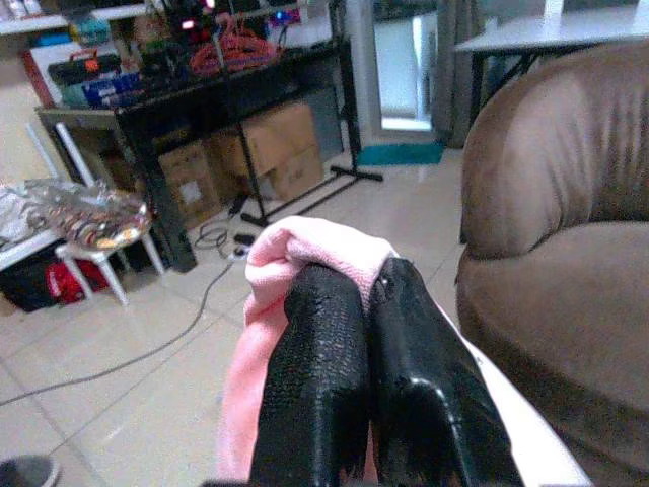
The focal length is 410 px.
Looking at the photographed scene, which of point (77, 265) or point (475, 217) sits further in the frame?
point (77, 265)

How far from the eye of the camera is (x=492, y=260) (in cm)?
88.0

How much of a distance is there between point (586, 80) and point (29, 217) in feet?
5.996

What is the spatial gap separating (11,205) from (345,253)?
6.090ft

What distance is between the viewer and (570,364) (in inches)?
25.75

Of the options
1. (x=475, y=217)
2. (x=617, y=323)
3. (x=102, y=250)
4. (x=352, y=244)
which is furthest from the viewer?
(x=102, y=250)

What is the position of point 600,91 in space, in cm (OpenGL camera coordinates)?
(58.9, 32.6, -88.0)

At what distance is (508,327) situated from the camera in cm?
74.4

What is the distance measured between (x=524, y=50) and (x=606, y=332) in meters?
0.826

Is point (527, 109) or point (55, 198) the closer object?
point (527, 109)

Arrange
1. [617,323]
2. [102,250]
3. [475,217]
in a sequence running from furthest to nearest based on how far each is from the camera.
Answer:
[102,250], [475,217], [617,323]

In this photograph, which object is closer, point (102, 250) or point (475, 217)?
point (475, 217)

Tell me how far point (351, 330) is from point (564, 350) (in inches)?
28.66

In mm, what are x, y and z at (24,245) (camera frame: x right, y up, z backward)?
(-1120, -6, -1519)

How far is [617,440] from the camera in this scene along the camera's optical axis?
660 millimetres

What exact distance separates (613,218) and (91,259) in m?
1.585

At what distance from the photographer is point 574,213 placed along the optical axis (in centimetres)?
92.7

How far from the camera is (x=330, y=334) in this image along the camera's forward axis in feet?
0.212

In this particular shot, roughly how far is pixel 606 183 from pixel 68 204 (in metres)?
1.626

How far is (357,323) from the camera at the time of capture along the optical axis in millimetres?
69

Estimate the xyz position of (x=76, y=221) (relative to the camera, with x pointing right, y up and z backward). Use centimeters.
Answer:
(-87.9, 7.6, -144.0)

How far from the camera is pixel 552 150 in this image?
2.844 ft

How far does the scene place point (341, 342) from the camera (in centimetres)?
6.4
